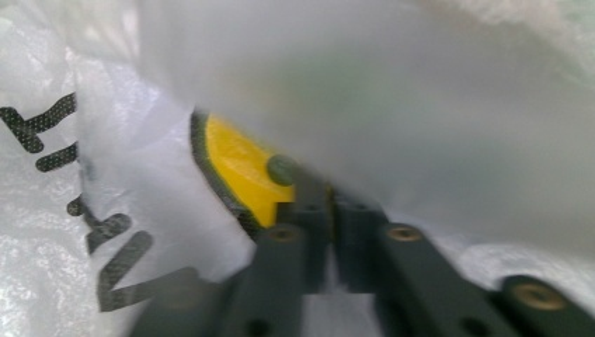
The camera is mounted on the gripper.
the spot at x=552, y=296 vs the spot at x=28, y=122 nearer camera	The spot at x=552, y=296
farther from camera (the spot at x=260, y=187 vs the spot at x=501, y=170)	The spot at x=501, y=170
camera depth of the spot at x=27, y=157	10.6 cm
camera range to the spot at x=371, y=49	14.4 cm
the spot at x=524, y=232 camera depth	11.4 cm
